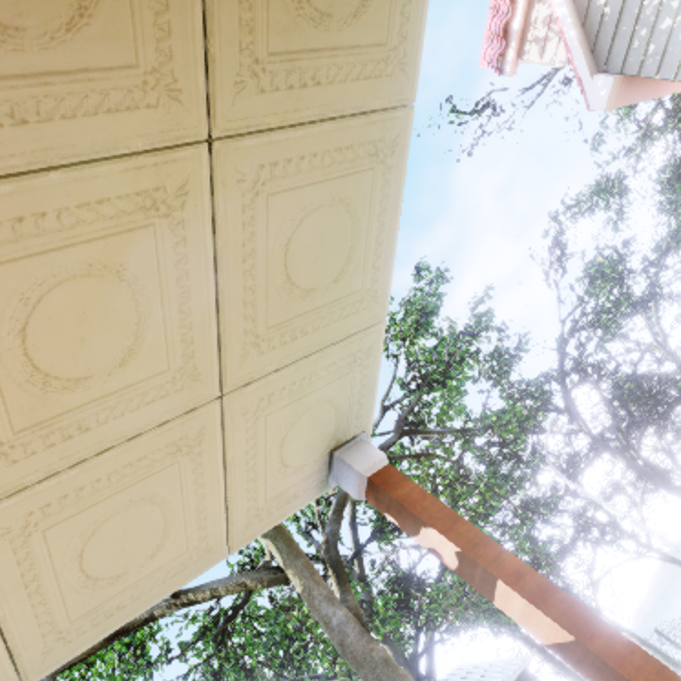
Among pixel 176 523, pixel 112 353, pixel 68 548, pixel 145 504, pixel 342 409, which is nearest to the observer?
pixel 112 353

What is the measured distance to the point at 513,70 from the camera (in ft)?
35.9

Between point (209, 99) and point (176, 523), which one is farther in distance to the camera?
point (176, 523)

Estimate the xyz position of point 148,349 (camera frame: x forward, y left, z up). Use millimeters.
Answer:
(1942, 668, -32)

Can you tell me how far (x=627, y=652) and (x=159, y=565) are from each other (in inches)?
74.2

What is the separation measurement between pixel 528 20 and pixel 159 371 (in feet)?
35.6

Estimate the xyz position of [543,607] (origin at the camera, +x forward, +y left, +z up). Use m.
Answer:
(2.49, -0.80, -1.09)

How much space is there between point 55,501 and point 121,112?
130cm

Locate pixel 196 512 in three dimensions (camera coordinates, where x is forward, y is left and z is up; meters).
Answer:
(2.50, 0.65, -0.75)

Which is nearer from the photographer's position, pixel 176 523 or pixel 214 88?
pixel 214 88

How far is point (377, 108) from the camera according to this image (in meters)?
2.25

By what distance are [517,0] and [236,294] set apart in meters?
10.5

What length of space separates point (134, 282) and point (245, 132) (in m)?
0.60

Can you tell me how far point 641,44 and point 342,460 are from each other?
889 cm

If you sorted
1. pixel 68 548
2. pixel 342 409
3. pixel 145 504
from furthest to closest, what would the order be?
pixel 342 409 > pixel 145 504 > pixel 68 548

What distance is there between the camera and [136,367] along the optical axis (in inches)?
76.2

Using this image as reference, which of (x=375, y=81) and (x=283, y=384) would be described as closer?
(x=375, y=81)

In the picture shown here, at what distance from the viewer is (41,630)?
6.99 ft

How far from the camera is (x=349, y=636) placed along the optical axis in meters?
7.50

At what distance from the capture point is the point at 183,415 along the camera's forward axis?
86.5 inches

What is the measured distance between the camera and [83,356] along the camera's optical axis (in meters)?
1.76

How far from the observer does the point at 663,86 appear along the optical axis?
1070 cm

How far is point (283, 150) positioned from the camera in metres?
2.01
